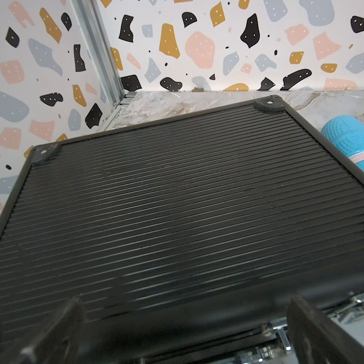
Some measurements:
> You're trying to reach the blue microphone seen at (363, 151). Move left or right?
right
> whats the distance to the ribbed black case seen at (181, 205) from the gripper fingers
Measure in inches.
approx. 2.7 inches
> How far ahead of your fingertips is the blue microphone seen at (363, 151), counting only the way the gripper faces? Measure in inches.
approx. 5.1 inches
> Please report the up or down distance, in the wrist camera image, between the gripper's pointing line and the blue microphone seen at (363, 151). Measure in inches.
up 1.2 inches
